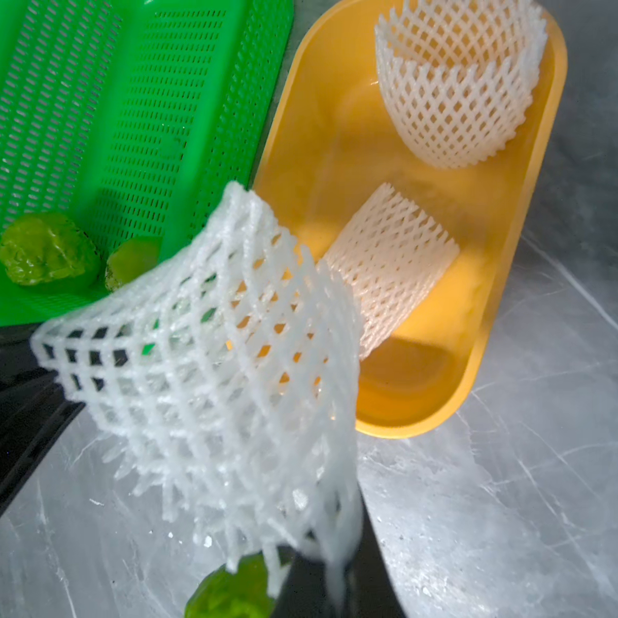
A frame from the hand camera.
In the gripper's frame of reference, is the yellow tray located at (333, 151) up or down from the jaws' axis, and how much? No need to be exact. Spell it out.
Up six centimetres.
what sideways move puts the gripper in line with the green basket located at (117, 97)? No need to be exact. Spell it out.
Left twenty-three centimetres.
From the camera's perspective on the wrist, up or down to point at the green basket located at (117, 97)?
Up.
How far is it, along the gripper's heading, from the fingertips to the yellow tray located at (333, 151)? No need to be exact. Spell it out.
Twenty-four centimetres.
